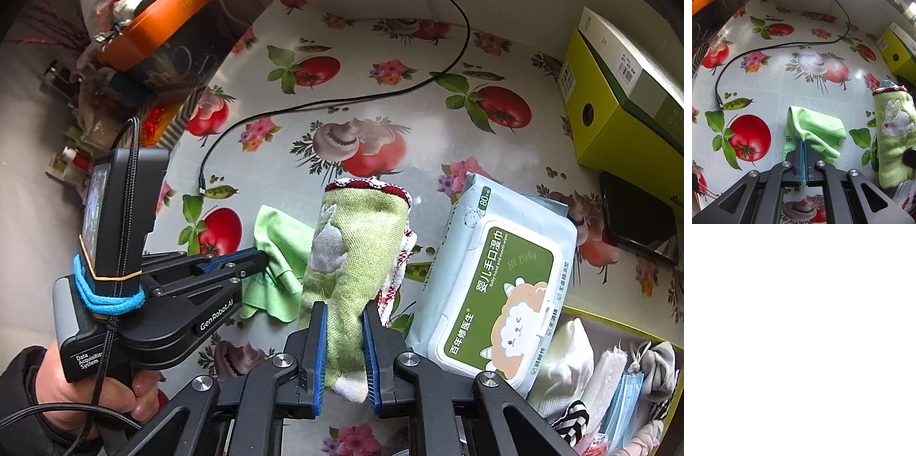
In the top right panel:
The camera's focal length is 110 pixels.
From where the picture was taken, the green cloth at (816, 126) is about 12.8 centimetres away.
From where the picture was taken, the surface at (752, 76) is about 15.6 centimetres away.
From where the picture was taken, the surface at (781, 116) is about 14.7 centimetres away.
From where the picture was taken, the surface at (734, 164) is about 11.8 centimetres away.
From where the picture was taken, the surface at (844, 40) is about 22.5 centimetres away.
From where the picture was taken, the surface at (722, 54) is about 14.3 centimetres away.
